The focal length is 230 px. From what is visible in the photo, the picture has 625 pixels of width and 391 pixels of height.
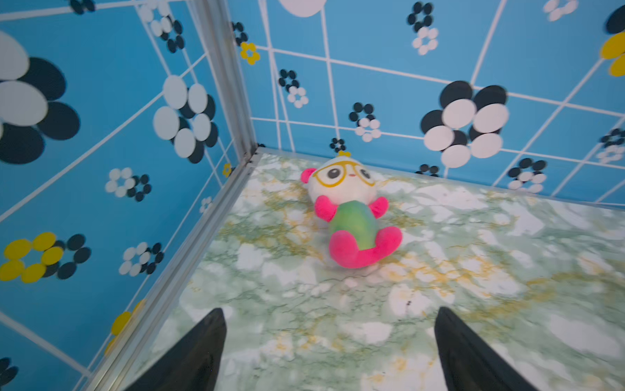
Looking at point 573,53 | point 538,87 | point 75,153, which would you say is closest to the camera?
point 75,153

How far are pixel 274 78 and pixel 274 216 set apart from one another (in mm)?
254

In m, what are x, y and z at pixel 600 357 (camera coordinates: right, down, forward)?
(0.364, 0.193, 0.277)

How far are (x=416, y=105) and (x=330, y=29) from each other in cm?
20.1

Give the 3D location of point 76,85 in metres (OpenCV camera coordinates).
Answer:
(-0.241, -0.105, 0.254)

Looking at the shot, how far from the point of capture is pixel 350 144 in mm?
519

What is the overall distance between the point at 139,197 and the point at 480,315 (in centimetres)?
50.4

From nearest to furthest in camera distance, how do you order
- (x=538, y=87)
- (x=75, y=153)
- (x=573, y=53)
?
(x=75, y=153) < (x=573, y=53) < (x=538, y=87)

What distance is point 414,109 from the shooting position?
43.1 cm

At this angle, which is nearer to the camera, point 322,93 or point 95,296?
point 95,296

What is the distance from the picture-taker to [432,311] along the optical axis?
1.054 ft

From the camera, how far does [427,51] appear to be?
14.24 inches

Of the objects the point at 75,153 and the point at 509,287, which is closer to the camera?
the point at 75,153

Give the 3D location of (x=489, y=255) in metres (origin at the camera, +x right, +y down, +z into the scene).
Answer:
(0.294, 0.092, 0.369)

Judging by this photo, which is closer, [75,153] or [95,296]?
[75,153]

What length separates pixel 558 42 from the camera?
1.007ft

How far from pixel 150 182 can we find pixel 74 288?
14.0 cm

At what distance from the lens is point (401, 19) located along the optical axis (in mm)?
341

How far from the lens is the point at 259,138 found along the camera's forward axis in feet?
1.890

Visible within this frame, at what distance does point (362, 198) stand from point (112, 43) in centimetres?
35.9

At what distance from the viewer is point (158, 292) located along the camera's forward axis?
1.278 ft

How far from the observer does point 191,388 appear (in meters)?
0.084

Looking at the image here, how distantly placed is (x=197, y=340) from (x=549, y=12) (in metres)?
0.509
